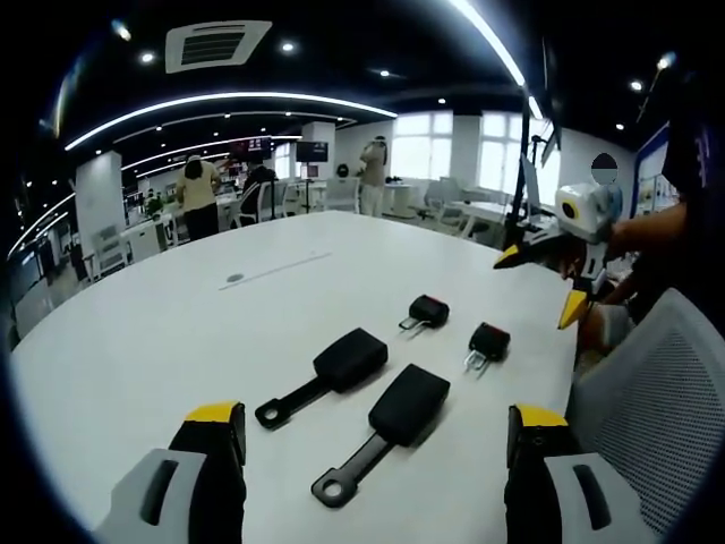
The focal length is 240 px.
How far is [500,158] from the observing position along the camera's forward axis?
131.87 inches

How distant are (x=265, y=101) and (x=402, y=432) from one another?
569.1 cm

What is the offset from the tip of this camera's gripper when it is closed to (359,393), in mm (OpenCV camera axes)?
(-20, 53, 125)

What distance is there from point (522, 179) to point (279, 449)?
1028 millimetres

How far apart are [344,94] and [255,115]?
2196mm

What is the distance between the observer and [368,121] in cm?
495.9

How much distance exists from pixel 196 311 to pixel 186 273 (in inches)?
9.05

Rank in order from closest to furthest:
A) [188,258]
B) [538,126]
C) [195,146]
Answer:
1. [188,258]
2. [538,126]
3. [195,146]

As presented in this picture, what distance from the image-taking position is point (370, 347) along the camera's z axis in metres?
0.262

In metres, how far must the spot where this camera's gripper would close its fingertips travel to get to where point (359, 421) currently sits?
0.119

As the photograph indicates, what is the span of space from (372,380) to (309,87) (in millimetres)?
5220

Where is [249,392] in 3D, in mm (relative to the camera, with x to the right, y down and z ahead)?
(-141, 116, 226)

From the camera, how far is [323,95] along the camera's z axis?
359.4 cm

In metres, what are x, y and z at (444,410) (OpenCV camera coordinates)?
(0.073, 0.127, 0.221)

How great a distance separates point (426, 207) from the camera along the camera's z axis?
382.7 cm

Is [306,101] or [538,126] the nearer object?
[538,126]

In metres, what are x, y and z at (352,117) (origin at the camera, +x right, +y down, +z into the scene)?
(-0.545, -4.259, 4.814)

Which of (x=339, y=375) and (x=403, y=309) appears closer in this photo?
(x=339, y=375)

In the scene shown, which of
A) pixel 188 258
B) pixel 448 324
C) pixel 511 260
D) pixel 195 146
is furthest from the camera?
pixel 195 146

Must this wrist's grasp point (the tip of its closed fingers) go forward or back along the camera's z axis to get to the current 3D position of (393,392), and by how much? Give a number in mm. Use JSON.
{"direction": "forward", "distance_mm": 93}

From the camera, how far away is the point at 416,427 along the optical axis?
7.10 inches

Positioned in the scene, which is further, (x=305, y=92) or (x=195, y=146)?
(x=195, y=146)

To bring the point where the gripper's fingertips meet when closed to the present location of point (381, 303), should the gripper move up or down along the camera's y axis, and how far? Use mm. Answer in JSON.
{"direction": "up", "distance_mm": 36}

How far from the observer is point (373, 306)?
0.392m

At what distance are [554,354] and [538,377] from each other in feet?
0.229

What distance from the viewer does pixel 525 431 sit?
6.8 cm

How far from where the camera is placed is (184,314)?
33.6cm
